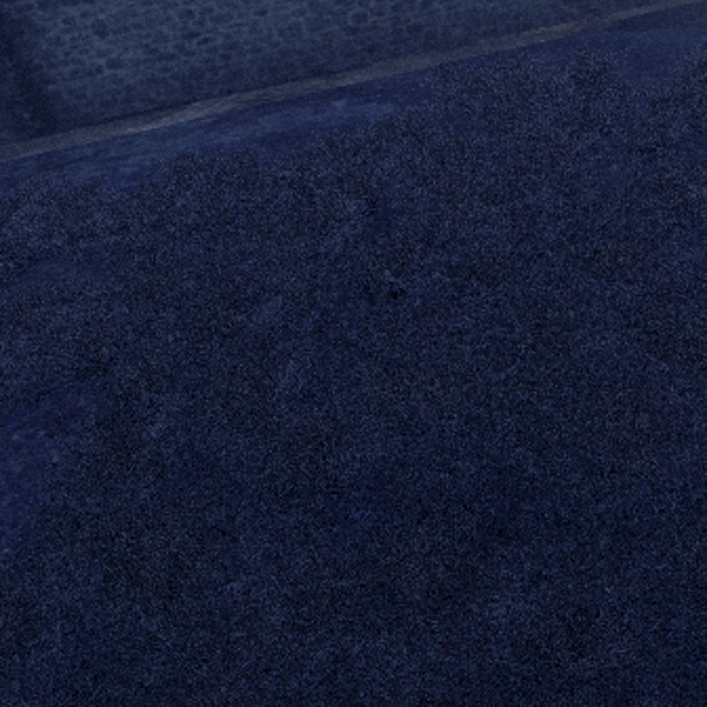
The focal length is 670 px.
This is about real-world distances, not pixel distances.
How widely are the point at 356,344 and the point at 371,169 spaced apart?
3.10 meters

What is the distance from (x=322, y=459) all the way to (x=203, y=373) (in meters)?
1.24

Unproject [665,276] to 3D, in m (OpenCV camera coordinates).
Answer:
(2.28, -0.57, 4.77)

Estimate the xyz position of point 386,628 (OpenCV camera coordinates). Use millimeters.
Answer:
(163, 1268, 3330)

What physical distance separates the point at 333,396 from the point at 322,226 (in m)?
2.36

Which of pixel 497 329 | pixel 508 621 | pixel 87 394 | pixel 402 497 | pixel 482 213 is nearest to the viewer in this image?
pixel 508 621

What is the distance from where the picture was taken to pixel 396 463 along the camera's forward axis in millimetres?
4291

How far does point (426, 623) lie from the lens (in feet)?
10.7

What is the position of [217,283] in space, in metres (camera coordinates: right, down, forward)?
(-1.22, -0.67, 6.12)

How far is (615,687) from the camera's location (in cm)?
286

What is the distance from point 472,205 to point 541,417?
296 centimetres

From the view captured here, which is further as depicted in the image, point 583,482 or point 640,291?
point 640,291

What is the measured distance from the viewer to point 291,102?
10.9 metres

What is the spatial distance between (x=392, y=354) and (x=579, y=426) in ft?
4.46

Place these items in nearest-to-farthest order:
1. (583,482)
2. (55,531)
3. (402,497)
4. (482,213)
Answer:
(583,482)
(402,497)
(55,531)
(482,213)

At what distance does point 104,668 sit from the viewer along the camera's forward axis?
3.50 metres

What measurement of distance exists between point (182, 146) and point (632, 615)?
9.12 metres

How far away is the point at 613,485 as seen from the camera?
3520mm

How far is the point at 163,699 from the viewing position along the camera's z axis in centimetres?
322

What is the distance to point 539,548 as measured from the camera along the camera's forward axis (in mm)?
3642

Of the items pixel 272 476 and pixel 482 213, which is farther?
pixel 482 213

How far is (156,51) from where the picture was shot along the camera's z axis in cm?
1151
